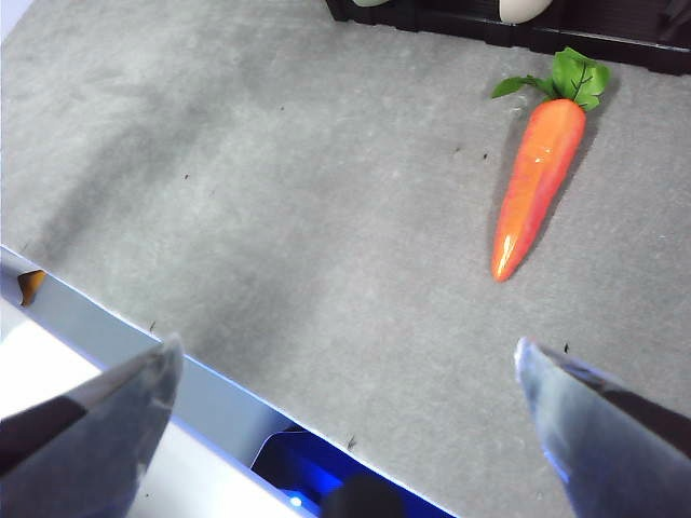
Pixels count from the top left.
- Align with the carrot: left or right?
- Right.
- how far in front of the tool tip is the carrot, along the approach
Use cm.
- 24.1 cm.
